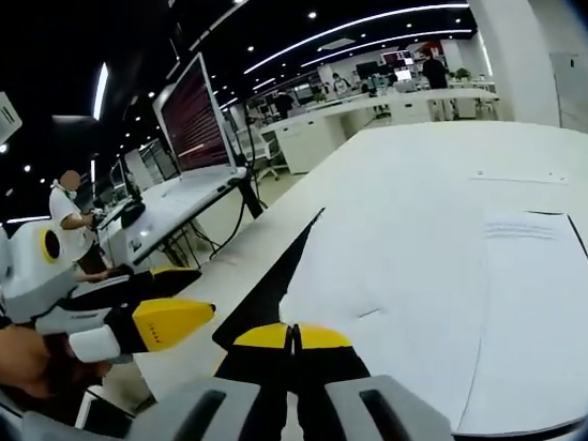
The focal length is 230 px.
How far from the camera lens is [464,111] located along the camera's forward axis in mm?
3171

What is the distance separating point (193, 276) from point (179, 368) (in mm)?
153

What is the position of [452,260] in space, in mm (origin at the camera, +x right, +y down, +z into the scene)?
(185, 45, 214)

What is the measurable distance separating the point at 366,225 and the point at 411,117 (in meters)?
2.08

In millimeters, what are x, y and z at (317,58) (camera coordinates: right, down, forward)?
(656, -4352, 4901)

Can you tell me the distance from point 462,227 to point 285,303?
0.852 feet

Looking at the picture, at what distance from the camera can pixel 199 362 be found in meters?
0.22

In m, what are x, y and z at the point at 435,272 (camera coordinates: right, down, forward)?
(0.159, 0.057, 0.214)

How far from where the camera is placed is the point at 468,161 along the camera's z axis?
1.320 feet

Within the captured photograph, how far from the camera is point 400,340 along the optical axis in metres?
0.17

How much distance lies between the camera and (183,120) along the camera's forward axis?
441 mm

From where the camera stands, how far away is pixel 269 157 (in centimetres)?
302.8

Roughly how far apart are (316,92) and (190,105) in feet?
18.75

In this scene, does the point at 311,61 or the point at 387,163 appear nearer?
the point at 387,163

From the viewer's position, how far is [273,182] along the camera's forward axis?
10.398 ft

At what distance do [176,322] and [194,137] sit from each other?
44.0 cm

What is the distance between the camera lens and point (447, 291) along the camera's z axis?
0.608ft

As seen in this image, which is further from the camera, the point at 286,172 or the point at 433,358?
the point at 286,172

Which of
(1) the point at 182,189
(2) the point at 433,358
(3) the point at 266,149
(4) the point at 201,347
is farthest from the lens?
(3) the point at 266,149

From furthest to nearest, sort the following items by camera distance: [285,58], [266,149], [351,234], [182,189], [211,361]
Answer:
[285,58] → [266,149] → [182,189] → [351,234] → [211,361]

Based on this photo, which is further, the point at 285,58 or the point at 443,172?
the point at 285,58

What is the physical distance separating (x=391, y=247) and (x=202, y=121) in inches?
15.43

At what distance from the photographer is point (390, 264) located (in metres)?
0.26
